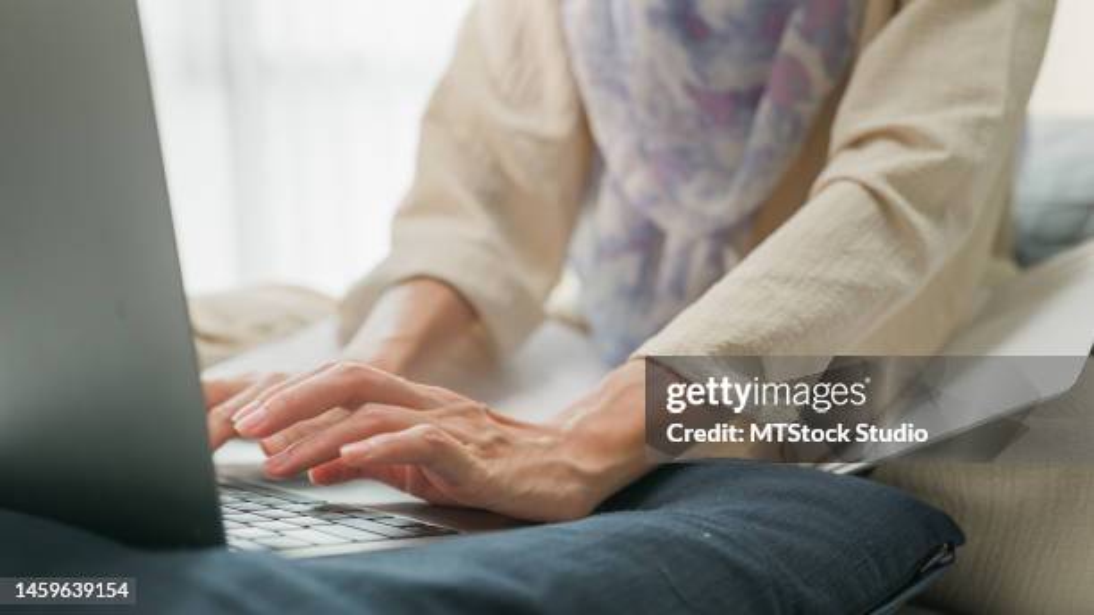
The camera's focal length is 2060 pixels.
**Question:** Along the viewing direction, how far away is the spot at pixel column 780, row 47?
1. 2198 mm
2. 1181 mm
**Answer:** 2. 1181 mm

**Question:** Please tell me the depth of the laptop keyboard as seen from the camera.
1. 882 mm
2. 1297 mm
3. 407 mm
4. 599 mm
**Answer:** 1. 882 mm

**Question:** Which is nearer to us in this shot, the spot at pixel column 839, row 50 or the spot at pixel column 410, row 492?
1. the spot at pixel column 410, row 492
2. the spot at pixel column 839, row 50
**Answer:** 1. the spot at pixel column 410, row 492

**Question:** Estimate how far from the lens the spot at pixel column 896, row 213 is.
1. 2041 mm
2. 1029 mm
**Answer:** 2. 1029 mm

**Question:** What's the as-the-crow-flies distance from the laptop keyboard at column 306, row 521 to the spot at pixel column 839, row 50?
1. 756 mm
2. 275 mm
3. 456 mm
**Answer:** 3. 456 mm

